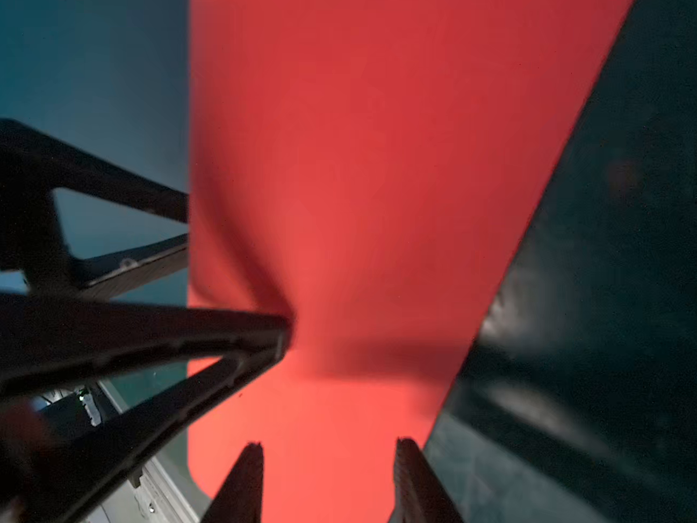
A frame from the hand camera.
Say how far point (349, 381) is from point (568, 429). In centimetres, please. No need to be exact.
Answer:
approx. 6 cm
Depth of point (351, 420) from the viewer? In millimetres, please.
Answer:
approx. 121 mm
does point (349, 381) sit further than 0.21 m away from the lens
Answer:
no
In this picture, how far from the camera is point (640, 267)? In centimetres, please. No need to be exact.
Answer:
approx. 7 cm
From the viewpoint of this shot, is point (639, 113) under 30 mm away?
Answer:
no
